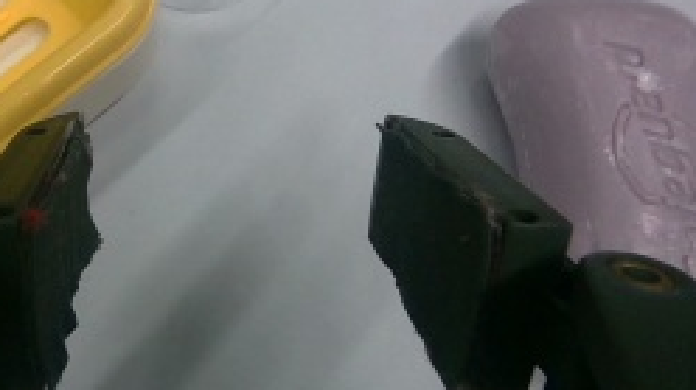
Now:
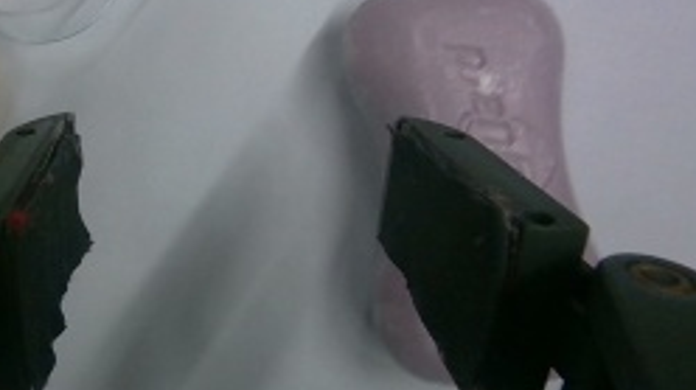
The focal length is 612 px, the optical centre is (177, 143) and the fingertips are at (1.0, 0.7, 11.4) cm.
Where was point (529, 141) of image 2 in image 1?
[688, 137]
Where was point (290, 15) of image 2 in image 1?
[427, 22]
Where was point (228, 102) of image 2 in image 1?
[363, 92]
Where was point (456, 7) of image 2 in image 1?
[614, 10]
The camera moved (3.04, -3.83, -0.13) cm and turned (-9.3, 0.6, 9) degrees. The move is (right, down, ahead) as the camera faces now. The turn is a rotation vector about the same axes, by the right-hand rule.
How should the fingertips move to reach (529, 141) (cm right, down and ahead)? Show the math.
Same point in image 1: (688, 137)
Lens distortion: small
Corrected for the turn = (688, 137) rotated by (9.3, -0.6, -9) degrees = (675, -44)
Disparity in y = -44 − 141 = -185 px
Pixels from centre = -44 − 143 = -187 px
Depth = (focal length × move down − pixels from centre × move ahead) / disparity = (612 × (-3.83) − (-187) × (-0.13)) / (-185) = (-2343.96 − 24.31) / (-185) = -2368.27 / (-185) = 12.8 cm
Right of the camera = (x − centre x) × depth / focal length = (529 − 177) × 12.8 / 612 = 7.4 cm
Down from the camera = (y − centre y) × depth / focal length = (141 − 143) × 12.8 / 612 = 0.0 cm
Offset = (right, down, depth) − fingertips = (7.4, 0.0, 12.8) − (1.0, 0.7, 11.4) = (6.4, -0.7, 1.4) cm
Would closing now pinch that exact spot? no
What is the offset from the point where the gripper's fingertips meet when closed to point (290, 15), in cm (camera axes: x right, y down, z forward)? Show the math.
Same point in image 1: (427, 22)
Lens distortion: small
Corrected for the turn = (427, 22) rotated by (9.3, -0.6, -9) degrees = (401, -124)
Disparity in y = -124 − 15 = -139 px
Pixels from centre = -124 − 143 = -267 px
Depth = (focal length × move down − pixels from centre × move ahead) / disparity = (612 × (-3.83) − (-267) × (-0.13)) / (-139) = (-2343.96 − 34.71) / (-139) = -2378.67 / (-139) = 17.1 cm
Right of the camera = (x − centre x) × depth / focal length = (290 − 177) × 17.1 / 612 = 3.2 cm
Down from the camera = (y − centre y) × depth / focal length = (15 − 143) × 17.1 / 612 = -3.6 cm
Offset = (right, down, depth) − fingertips = (3.2, -3.6, 17.1) − (1.0, 0.7, 11.4) = (2.2, -4.3, 5.7) cm
Would closing now pinch that exact spot? no
